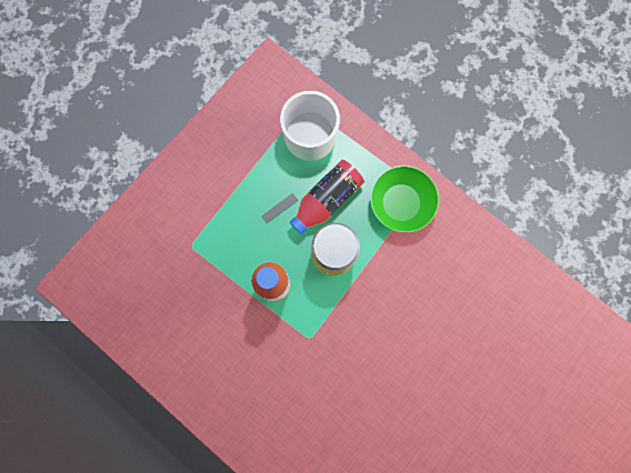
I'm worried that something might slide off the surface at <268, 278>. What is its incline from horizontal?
Roughly 0 deg.
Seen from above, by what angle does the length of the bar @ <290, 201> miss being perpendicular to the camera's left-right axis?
Roughly 50 deg.
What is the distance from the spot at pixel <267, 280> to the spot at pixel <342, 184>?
Roughly 8.8in.
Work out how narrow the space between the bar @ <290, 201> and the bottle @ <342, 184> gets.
Roughly 0.6in.
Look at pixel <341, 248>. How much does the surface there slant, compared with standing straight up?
Roughly 90 deg.
